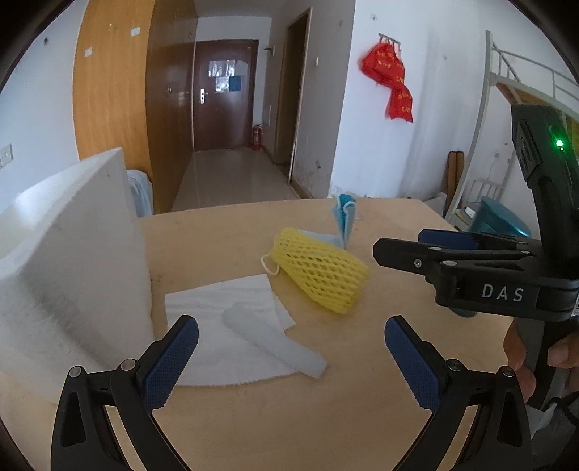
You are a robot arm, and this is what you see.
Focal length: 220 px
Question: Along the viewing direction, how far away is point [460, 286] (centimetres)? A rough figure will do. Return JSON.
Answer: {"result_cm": 7}

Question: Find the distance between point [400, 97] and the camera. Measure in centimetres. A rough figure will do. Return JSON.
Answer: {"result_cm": 115}

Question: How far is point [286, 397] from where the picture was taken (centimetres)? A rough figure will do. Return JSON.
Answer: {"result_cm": 16}

